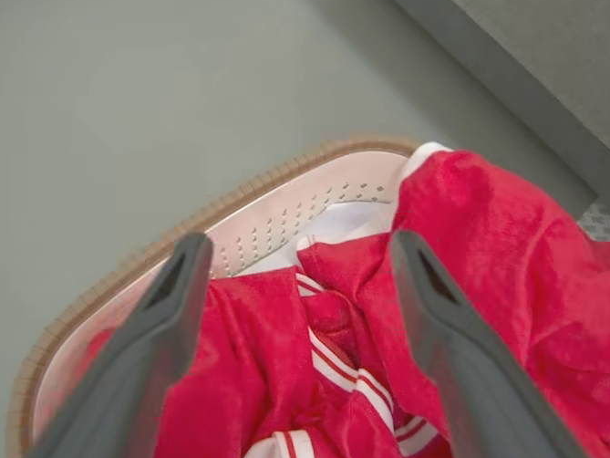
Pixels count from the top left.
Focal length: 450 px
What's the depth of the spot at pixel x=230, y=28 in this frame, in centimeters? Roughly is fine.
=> 50 cm
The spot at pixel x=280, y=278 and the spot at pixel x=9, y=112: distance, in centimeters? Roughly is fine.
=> 35 cm
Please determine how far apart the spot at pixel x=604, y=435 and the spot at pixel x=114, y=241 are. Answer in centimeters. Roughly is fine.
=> 38 cm
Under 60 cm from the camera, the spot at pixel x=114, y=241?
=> Yes
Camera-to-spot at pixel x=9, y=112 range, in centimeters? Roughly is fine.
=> 43 cm
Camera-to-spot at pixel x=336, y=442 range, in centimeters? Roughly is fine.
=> 24 cm
